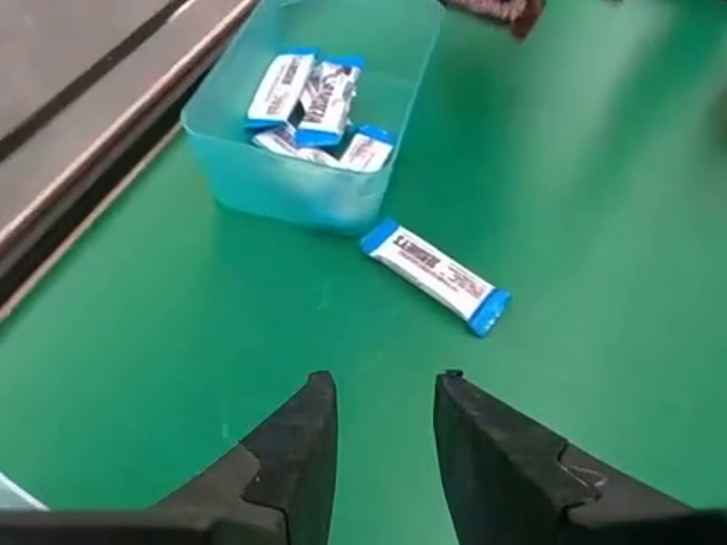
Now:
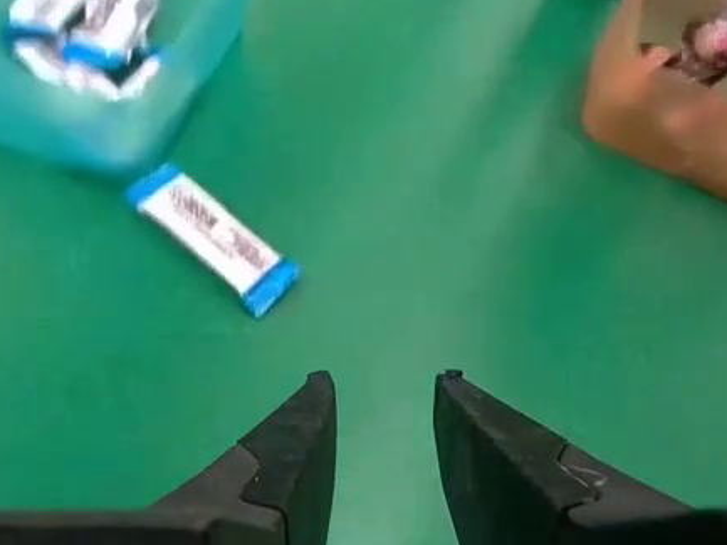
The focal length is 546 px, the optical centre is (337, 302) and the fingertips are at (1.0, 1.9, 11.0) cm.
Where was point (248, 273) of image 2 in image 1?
[469, 302]
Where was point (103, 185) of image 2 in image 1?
[337, 238]
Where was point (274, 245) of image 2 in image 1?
[486, 279]
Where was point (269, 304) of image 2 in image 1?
[489, 326]
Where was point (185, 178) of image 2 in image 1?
[403, 229]
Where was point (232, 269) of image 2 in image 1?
[456, 298]
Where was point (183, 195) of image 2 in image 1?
[405, 242]
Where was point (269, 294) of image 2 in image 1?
[488, 318]
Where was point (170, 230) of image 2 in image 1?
[399, 269]
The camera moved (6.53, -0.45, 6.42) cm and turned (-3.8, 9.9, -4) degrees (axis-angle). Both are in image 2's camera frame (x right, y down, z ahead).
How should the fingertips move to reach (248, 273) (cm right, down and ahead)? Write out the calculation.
Match in image 1: (469, 302)
Lens distortion: small
With the camera's turn undone = (469, 302) rotated by (3.8, -9.9, 4) degrees = (373, 272)
Shift in x = 373 - 248 = 125 px
Pixels from centre = 373 - 337 = 36 px
Depth = (focal length × move right - pixels from centre × move ahead) / shift = (546 × 6.53 - 36 × 6.42) / 125 = (3565.38 - 231.12) / 125 = 3334.26 / 125 = 26.7 cm
Right of the camera = (x - centre x) × depth / focal length = (248 - 337) × 26.7 / 546 = -4.4 cm
Down from the camera = (y - centre y) × depth / focal length = (273 - 302) × 26.7 / 546 = -1.4 cm
From the fingertips = (right, down, depth) - fingertips = (-4.4, -1.4, 26.7) - (1.0, 1.9, 11.0) = (-5.4, -3.3, 15.7) cm
Between the fingers? no
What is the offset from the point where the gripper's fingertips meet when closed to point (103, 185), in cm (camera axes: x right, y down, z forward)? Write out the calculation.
Match in image 1: (337, 238)
Lens distortion: small
With the camera's turn undone = (337, 238) rotated by (3.8, -9.9, 4) degrees = (247, 196)
Shift in x = 247 - 103 = 144 px
Pixels from centre = 247 - 337 = -90 px
Depth = (focal length × move right - pixels from centre × move ahead) / shift = (546 × 6.53 - (-90) × 6.42) / 144 = (3565.38 - (-577.8)) / 144 = 4143.18 / 144 = 28.8 cm
Right of the camera = (x - centre x) × depth / focal length = (103 - 337) × 28.8 / 546 = -12.3 cm
Down from the camera = (y - centre y) × depth / focal length = (185 - 302) × 28.8 / 546 = -6.2 cm
From the fingertips = (right, down, depth) - fingertips = (-12.3, -6.2, 28.8) - (1.0, 1.9, 11.0) = (-13.3, -8.1, 17.8) cm
Between the fingers? no
